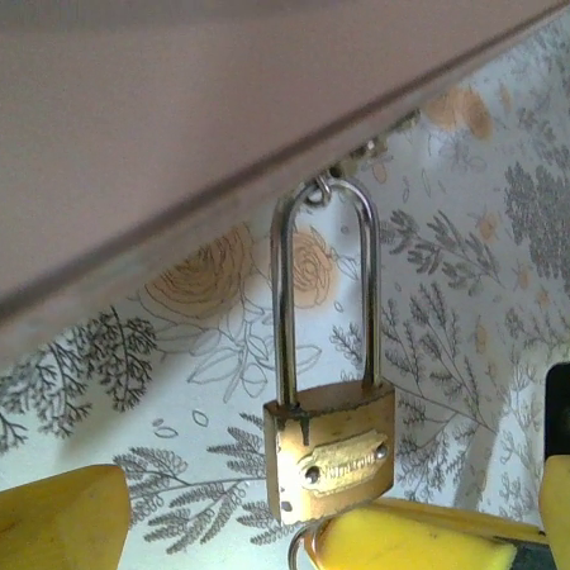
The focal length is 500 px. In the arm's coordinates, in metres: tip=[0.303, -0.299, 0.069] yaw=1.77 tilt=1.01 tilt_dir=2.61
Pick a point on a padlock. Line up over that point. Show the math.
Padlock: pixel (327, 433)
Where the gripper would land: (287, 479)
Offset right in the picture ≈ 0.006 m
Offset up in the picture ≈ 0.009 m
Picture right, in the arm's axes = (cos(yaw), sin(yaw)) = (cos(1.77), sin(1.77)) = (-0.198, 0.980)
Picture up, in the arm's axes = (-sin(yaw), cos(yaw)) = (-0.980, -0.198)
Move = offset right · picture right + offset up · picture up = 0.006 · (-0.198, 0.980) + 0.009 · (-0.980, -0.198) = (-0.010, 0.004) m
Target = tip + move = (0.303, -0.299) + (-0.010, 0.004) = (0.293, -0.295) m
Distance to move = √((-0.010)² + 0.004²) = 0.011 m
Lined up before the move (within 0.02 m)? 0.011 < 0.02, so yes
